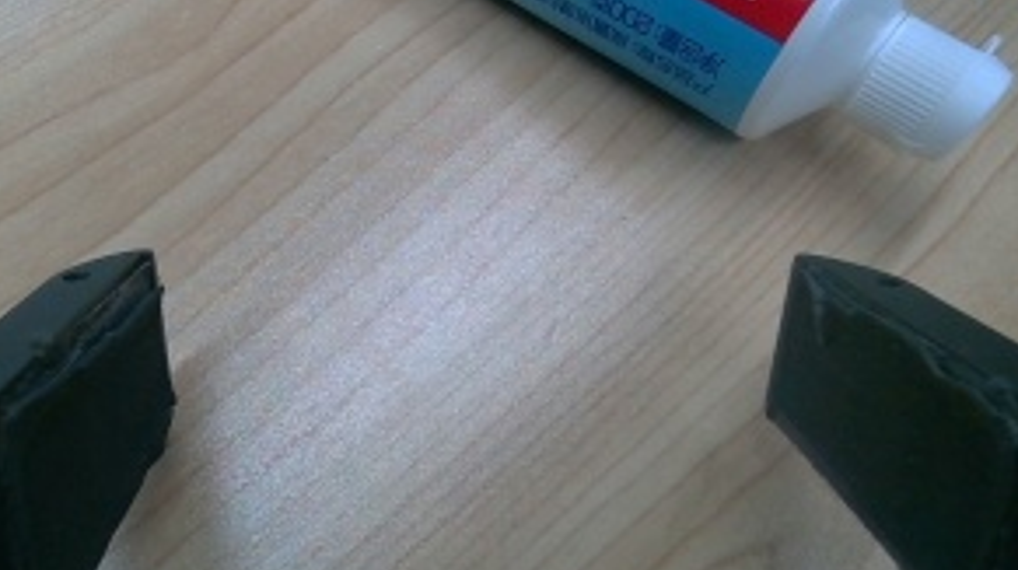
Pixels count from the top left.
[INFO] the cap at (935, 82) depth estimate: 10.9 cm
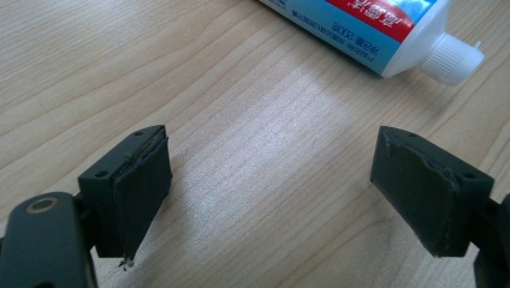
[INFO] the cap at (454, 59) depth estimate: 10.5 cm
